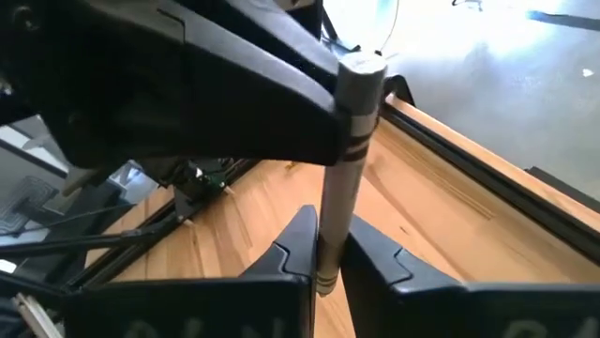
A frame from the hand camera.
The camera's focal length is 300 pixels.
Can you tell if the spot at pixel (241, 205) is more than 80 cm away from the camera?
nope
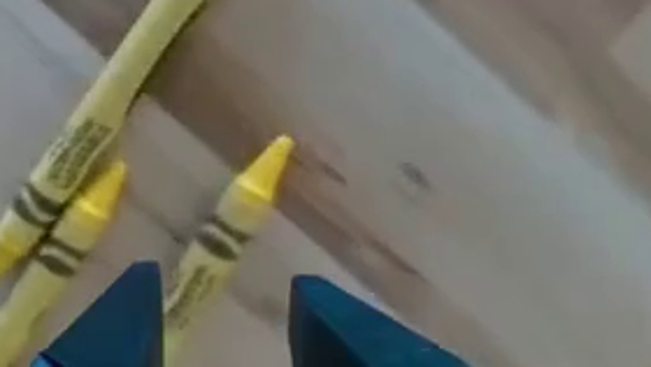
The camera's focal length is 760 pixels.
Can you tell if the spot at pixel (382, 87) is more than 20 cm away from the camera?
nope
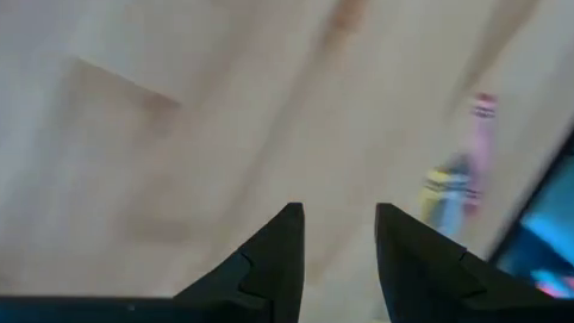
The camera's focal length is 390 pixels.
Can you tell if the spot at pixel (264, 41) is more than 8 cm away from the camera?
yep
